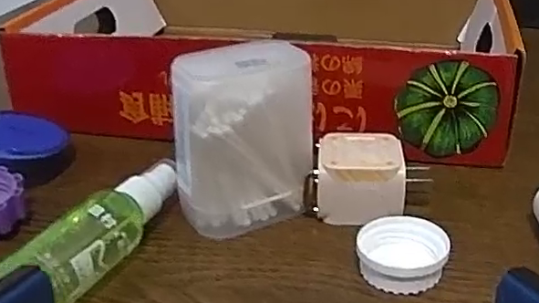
Which way does the white cap @ column 402, row 255 slide in the picture if it's pulled toward the green spray bottle @ column 91, row 237, right or left?
Left.
Does hugging the right side of the frame give more or less clearance from the green spray bottle @ column 91, row 237 than hugging the left side?
More.
Sweeping upward from the bottom border of the picture, would the cream plug @ column 360, row 178 be reached before the white cap @ column 402, row 255?
No.
Suppose the white cap @ column 402, row 255 moved straight down the image without any sideways drift. Would it end up in the right half of the frame?
Yes.
